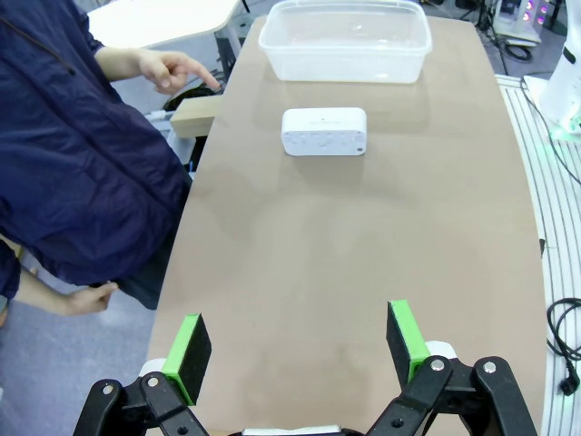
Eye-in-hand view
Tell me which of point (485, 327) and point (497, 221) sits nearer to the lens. point (485, 327)
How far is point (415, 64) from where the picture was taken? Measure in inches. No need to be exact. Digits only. 21
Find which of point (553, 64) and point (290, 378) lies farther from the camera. point (553, 64)
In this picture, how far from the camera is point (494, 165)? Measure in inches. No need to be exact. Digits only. 19
